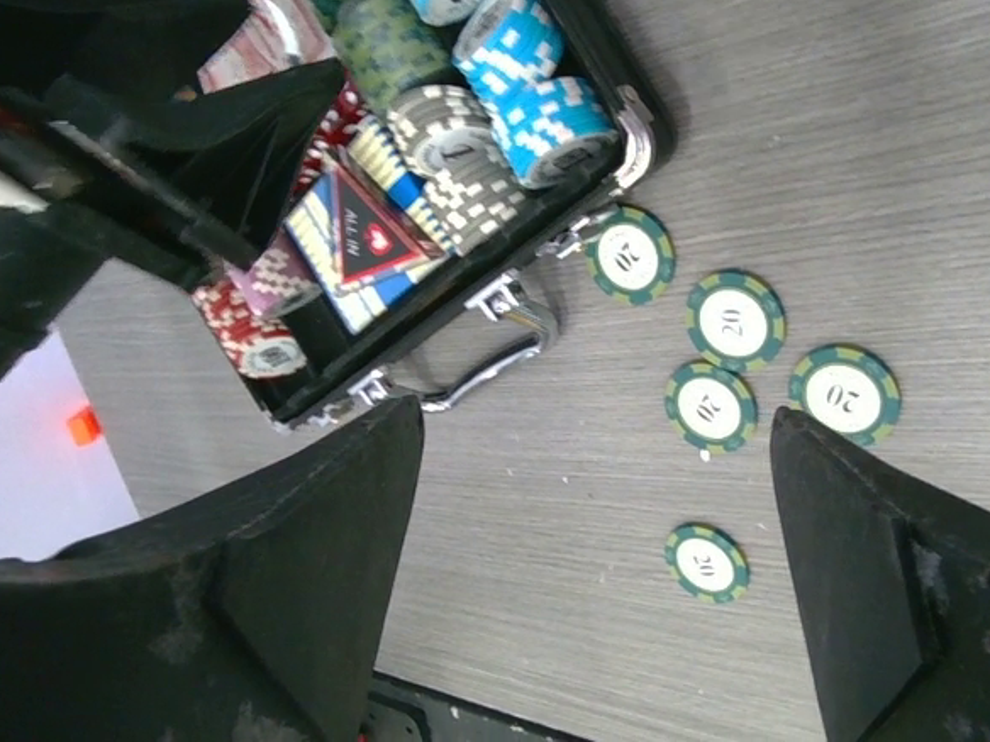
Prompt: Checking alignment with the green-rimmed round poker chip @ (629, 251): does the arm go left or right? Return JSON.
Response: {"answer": "right"}

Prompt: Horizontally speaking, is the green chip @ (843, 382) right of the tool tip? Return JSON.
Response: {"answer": true}

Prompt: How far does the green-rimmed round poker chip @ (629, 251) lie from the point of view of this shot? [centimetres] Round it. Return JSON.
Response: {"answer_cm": 29}

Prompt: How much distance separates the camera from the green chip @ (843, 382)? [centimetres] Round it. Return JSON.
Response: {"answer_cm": 26}

